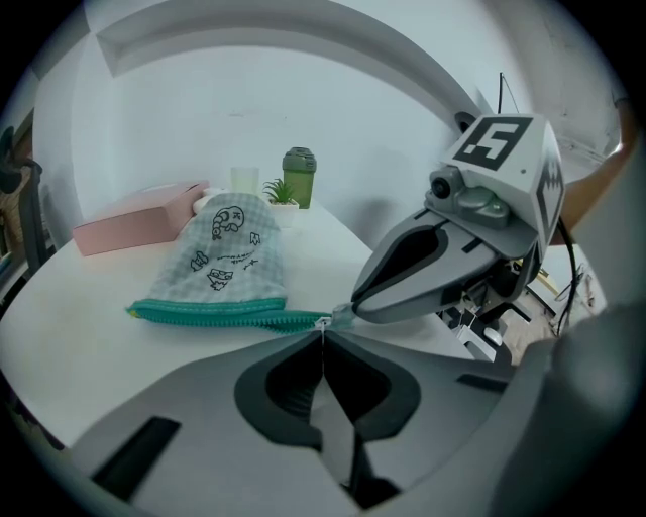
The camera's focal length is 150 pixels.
Query: distance from camera to the spot at (x=352, y=328)? Roughly is fine.
Result: 133 millimeters
Query: Depth-wise, which is further back, the teal zipper located at (x=233, y=316) or the spot at (x=445, y=336)?
Result: The spot at (x=445, y=336)
Query: Give an estimate of the distance between the spot at (x=433, y=175) and the spot at (x=417, y=132). Roughly is fine.
Result: 823 millimeters
Query: Is the separation between the spot at (x=433, y=175) and the camera under 70 millimeters? True or false?
Result: False
Query: What distance separates the spot at (x=272, y=323) from the camera? Roughly is fine.
Result: 105 millimeters
Query: How far is the spot at (x=417, y=132) from me, looking through this camera? Roughly is fine.
Result: 562 millimeters
Query: Can you tell me whether the spot at (x=397, y=192) or the spot at (x=442, y=224) is closer to the camera?
Result: The spot at (x=442, y=224)
